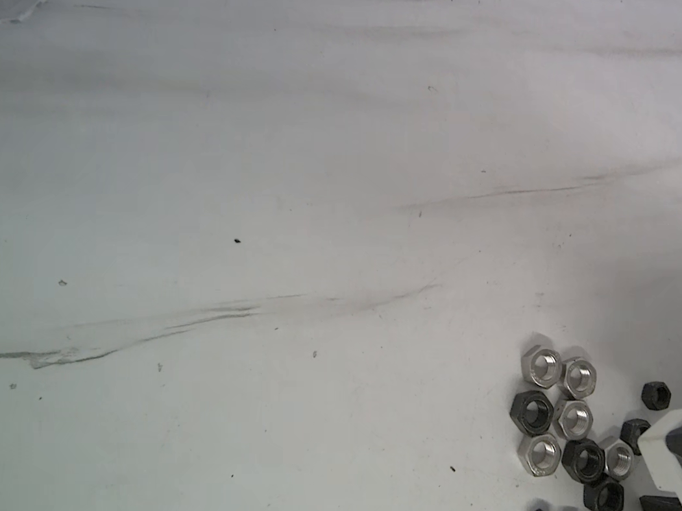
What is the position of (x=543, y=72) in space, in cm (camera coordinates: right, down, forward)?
(14.3, -12.3, 29.4)

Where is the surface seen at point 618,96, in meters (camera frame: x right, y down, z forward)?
(0.208, -0.116, 0.298)

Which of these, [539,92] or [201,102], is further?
[539,92]

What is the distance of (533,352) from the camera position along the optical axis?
0.252 meters

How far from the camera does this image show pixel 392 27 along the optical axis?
0.288 meters

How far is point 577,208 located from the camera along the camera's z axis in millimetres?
279

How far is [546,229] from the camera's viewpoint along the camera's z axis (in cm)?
27.4

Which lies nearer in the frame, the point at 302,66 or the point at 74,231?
the point at 74,231

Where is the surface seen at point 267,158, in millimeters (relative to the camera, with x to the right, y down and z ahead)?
(-36, -49, 267)

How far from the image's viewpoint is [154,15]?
275 mm

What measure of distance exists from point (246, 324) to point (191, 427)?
53mm

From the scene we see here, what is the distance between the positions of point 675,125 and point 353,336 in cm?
29.6

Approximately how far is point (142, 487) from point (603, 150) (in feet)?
1.109

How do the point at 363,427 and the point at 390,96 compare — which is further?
the point at 390,96

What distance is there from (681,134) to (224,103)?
0.328 metres

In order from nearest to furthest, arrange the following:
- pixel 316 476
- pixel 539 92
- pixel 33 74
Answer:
pixel 316 476
pixel 33 74
pixel 539 92

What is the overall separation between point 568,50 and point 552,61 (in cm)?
1.9

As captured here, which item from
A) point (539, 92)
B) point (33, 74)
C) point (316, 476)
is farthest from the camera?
point (539, 92)

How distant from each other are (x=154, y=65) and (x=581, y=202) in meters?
0.264

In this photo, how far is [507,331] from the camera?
0.854ft

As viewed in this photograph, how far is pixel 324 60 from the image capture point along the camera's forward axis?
28.0 centimetres

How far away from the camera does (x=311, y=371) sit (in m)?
0.248

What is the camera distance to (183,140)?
26.5 centimetres
